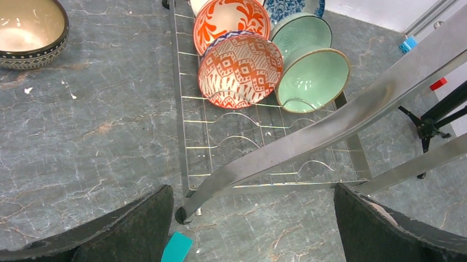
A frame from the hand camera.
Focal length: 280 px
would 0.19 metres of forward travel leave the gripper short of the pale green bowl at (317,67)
yes

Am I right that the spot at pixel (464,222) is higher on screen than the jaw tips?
No.

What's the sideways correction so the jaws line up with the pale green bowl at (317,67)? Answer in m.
About 0.097 metres right, I think.

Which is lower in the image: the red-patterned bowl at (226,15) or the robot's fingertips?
In the image, the robot's fingertips appear lower than the red-patterned bowl at (226,15).

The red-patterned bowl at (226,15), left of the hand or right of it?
Left, I think.

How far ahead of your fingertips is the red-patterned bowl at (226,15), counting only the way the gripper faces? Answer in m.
0.343 metres or so.

